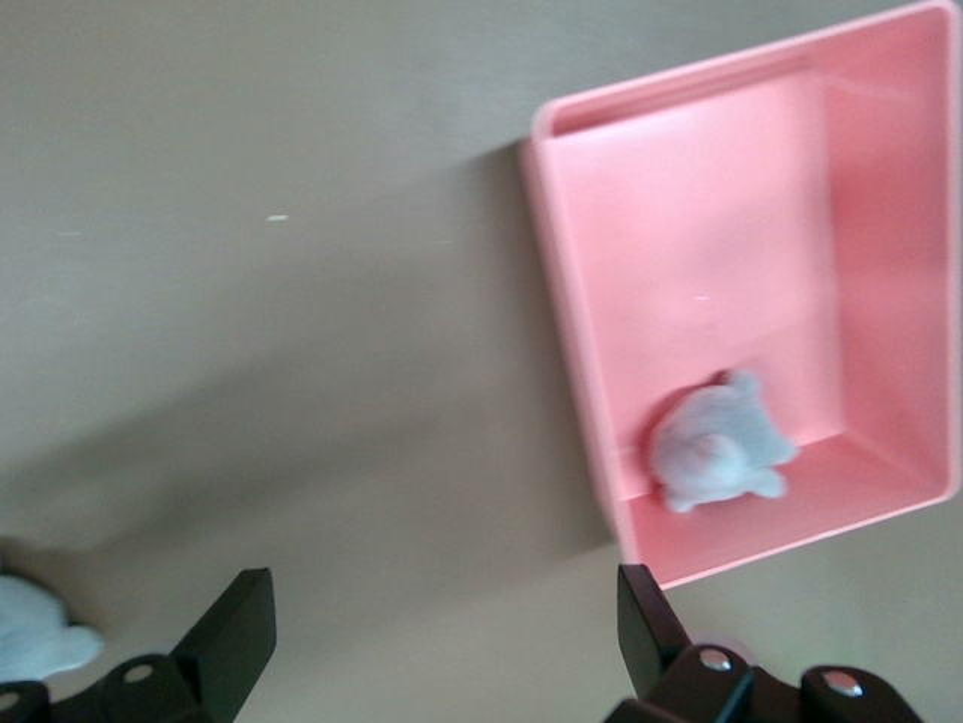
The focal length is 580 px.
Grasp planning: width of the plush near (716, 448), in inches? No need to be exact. 4 in
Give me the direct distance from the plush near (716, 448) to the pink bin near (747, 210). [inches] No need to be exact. 7 in
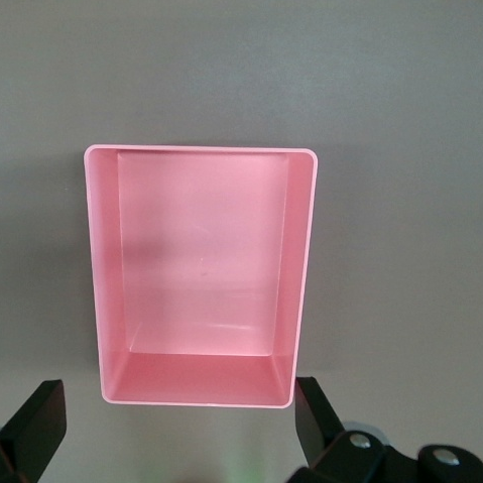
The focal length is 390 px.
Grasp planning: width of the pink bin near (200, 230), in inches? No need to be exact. 10 in
